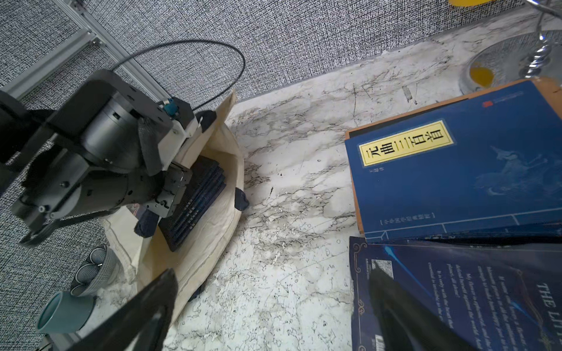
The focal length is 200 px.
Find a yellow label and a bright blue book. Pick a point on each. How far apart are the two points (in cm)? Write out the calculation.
Yellow label: at (430, 137), depth: about 22.8 cm
Bright blue book: at (457, 167), depth: about 20.4 cm
Gap in the image plane: about 3.5 cm
Depth gap = 22.8 - 20.4 = 2.4 cm
Total distance = sqrt(gap in the image plane^2 + depth gap^2) = sqrt(3.5^2 + 2.4^2) = 4.2 cm
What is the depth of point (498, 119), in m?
0.202
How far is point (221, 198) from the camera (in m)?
0.457
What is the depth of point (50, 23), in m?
0.550
